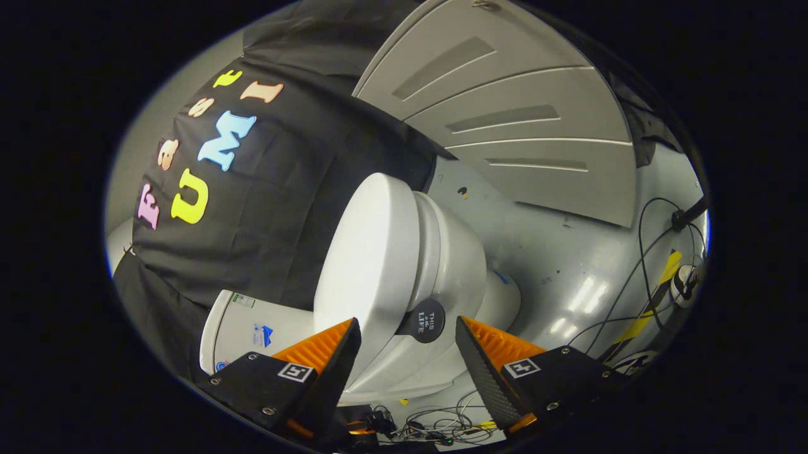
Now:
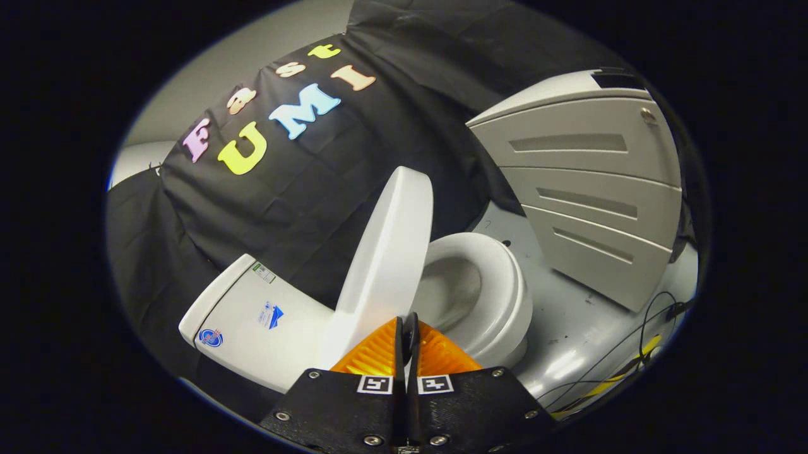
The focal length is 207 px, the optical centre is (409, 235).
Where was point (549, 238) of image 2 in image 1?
[490, 171]
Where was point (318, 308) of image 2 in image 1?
[303, 316]
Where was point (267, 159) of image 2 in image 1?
[212, 198]
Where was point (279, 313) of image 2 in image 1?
[268, 330]
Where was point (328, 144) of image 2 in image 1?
[259, 161]
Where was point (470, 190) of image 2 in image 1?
[414, 152]
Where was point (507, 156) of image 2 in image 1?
[402, 108]
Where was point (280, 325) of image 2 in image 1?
[273, 340]
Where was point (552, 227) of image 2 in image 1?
[485, 159]
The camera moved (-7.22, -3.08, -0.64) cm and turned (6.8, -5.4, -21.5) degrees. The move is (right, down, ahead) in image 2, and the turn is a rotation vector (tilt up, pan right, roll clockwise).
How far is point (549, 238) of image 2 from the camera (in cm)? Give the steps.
Same point in image 1: (490, 171)
Lens distortion: too large to triangulate
Estimated depth ≈ 38.3 cm
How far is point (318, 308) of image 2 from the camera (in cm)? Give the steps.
Same point in image 1: (303, 316)
Lens distortion: too large to triangulate
Estimated depth ≈ 41.6 cm
